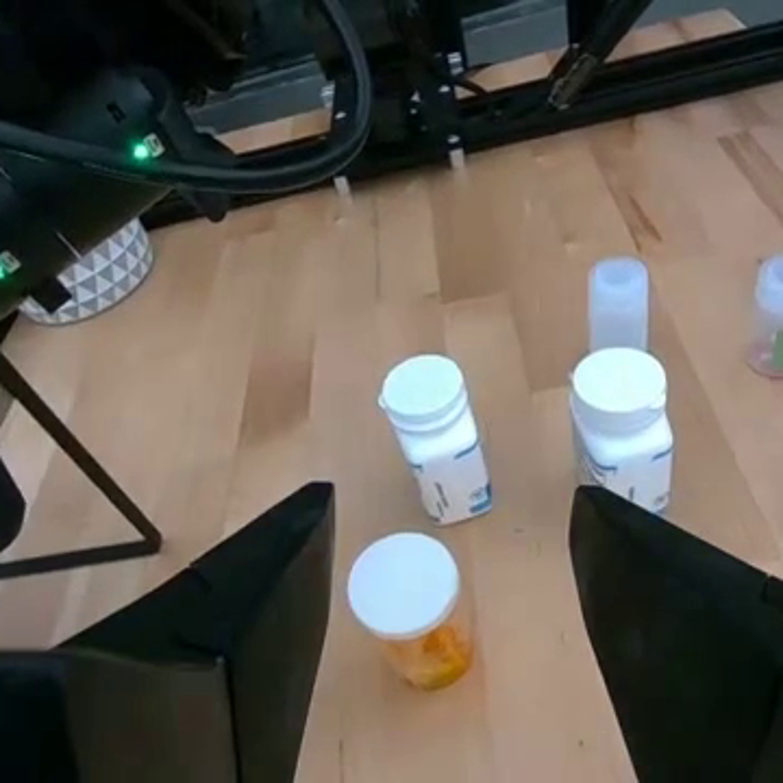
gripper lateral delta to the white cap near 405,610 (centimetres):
0.6 left
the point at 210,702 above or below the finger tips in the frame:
below
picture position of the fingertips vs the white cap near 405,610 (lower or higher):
higher
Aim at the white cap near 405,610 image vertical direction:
down
